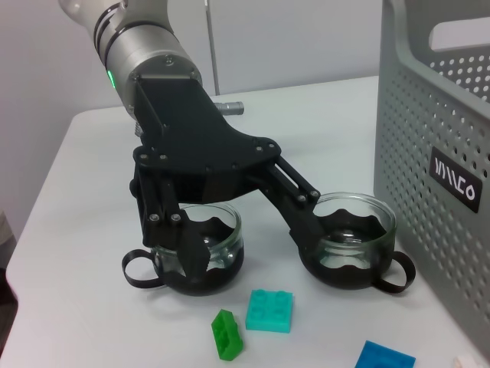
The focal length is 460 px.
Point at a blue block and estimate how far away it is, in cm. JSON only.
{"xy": [269, 307], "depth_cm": 34.3}
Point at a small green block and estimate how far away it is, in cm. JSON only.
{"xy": [227, 337], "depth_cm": 32.0}
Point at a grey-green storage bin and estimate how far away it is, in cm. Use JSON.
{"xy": [432, 105], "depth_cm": 30.9}
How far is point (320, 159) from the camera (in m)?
0.55
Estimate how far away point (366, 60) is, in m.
0.79
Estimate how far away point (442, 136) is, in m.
0.30
